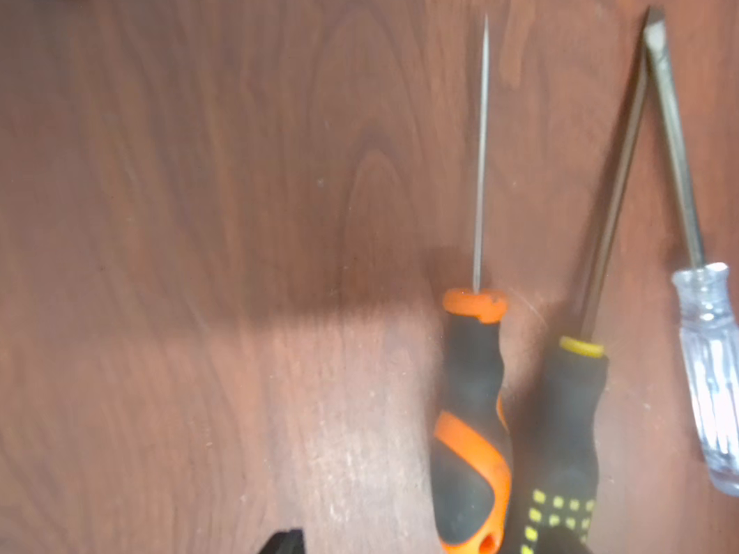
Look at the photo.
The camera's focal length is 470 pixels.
> Left or right of the gripper: the orange-and-black screwdriver near (x=473, y=426)?
right
> if the hand moves 0.98 in straight ahead, does it still fall short of the black-and-yellow screwdriver near (x=555, y=463)
Yes or no?
Yes
> Tell me how much farther the gripper must advance to line up with the orange-and-black screwdriver near (x=473, y=426). Measure in inches. Leave out the unit.
2
> Left or right: where is the black-and-yellow screwdriver near (x=555, y=463) relative to the jaws?
right
